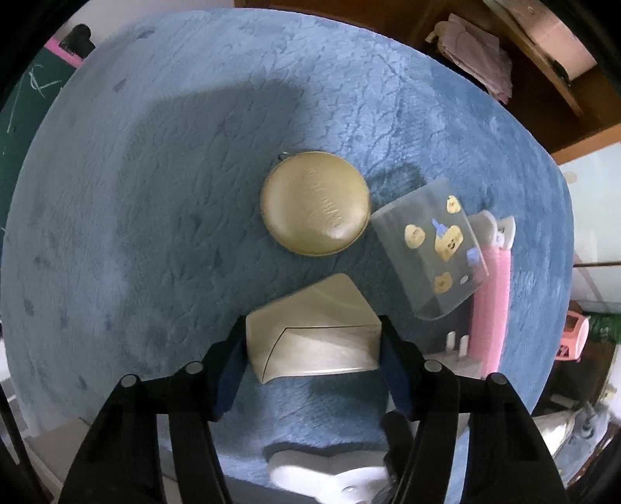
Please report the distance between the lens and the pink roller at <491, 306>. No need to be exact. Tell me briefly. Somewhere near 11 centimetres.
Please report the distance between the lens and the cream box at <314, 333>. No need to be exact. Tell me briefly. Somewhere near 10 centimetres.
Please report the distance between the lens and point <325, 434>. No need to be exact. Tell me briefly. Somewhere near 12 centimetres.
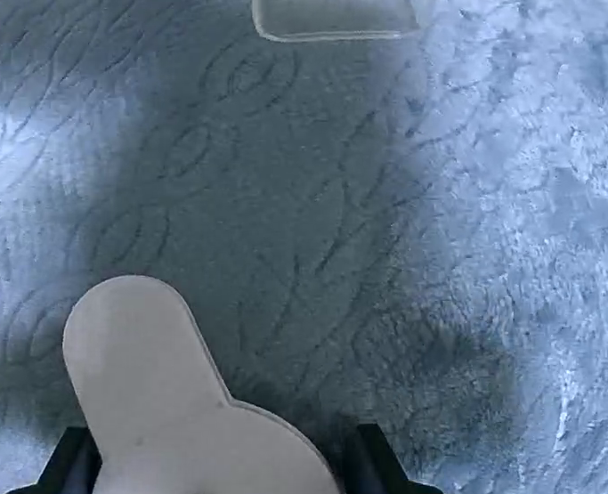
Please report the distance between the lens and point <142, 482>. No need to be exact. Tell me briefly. Somewhere near 11 centimetres.
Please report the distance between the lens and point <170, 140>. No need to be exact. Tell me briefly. Somewhere near 14 centimetres.
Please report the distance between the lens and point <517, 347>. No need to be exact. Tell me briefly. Somewhere near 13 centimetres.
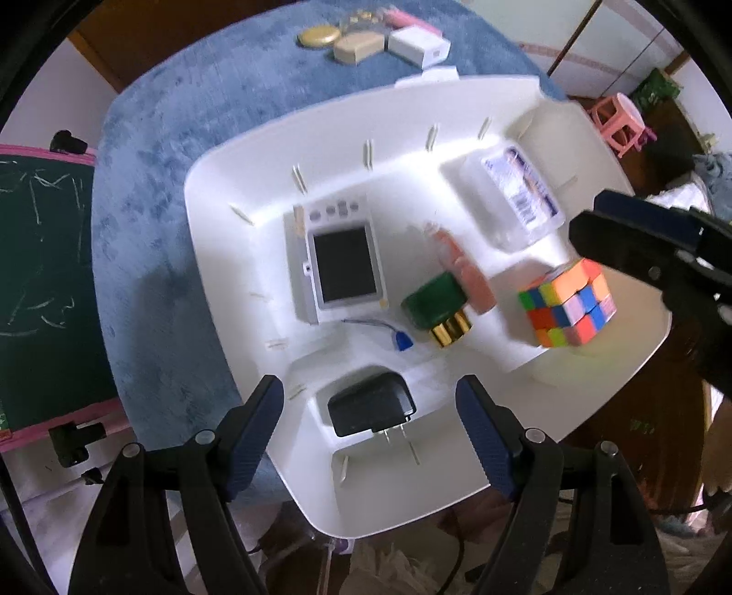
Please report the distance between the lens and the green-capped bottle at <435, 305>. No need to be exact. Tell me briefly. Somewhere near 18 centimetres.
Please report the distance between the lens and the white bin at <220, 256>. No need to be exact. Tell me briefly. Somewhere near 15 centimetres.
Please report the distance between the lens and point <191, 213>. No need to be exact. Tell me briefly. Somewhere near 13 centimetres.
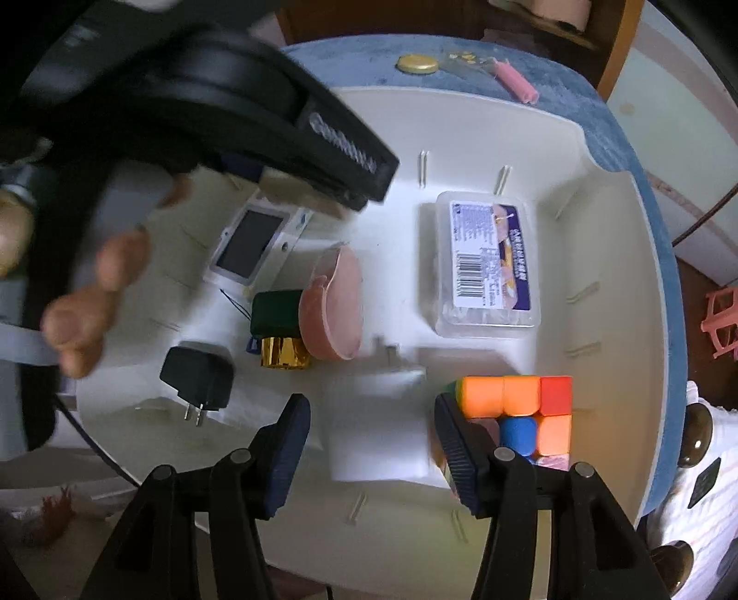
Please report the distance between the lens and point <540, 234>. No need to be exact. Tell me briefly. Somewhere near 18 centimetres.
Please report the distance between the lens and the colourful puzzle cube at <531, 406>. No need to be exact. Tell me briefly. Somewhere near 11 centimetres.
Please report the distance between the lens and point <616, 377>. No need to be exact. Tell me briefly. Somewhere near 10 centimetres.
